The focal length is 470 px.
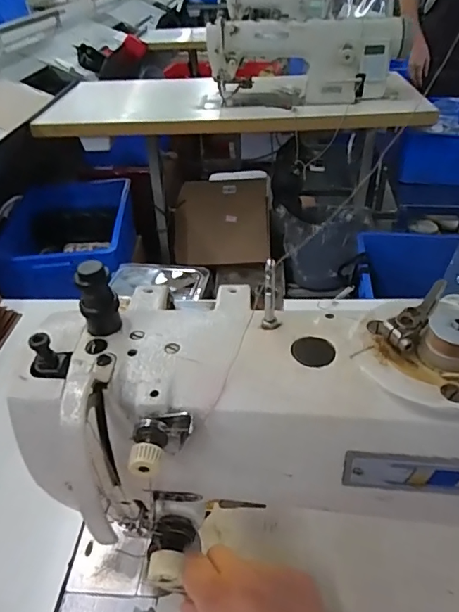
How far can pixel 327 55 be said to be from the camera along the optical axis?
132.2 cm

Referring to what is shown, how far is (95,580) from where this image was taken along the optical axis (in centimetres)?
36.6

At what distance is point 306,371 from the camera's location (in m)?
0.228

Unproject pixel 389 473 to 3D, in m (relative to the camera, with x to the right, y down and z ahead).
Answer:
(0.075, 0.078, 0.221)

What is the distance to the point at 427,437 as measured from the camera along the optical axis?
0.697 ft

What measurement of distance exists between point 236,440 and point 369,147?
5.154 ft

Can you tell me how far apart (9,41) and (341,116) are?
4.579ft

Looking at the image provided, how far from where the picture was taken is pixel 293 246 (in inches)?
63.24

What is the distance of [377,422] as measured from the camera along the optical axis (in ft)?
0.697

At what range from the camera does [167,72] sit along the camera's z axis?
8.557 feet

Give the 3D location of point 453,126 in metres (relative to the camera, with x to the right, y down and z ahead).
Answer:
(0.765, -0.614, 1.616)

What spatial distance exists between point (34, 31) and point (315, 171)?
1501mm

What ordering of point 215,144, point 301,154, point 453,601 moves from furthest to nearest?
point 215,144
point 301,154
point 453,601

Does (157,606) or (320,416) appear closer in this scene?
(320,416)

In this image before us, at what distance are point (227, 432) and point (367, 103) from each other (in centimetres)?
135.3

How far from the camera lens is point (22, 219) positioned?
1.530 metres

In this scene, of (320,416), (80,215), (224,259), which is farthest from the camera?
(224,259)

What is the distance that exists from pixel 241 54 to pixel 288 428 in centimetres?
137.4

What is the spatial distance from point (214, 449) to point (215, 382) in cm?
3.4

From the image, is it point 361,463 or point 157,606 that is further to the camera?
point 157,606

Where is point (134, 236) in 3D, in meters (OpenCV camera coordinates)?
(-0.331, -0.243, 1.656)

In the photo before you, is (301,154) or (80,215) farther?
(80,215)

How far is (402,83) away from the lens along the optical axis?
4.656 ft
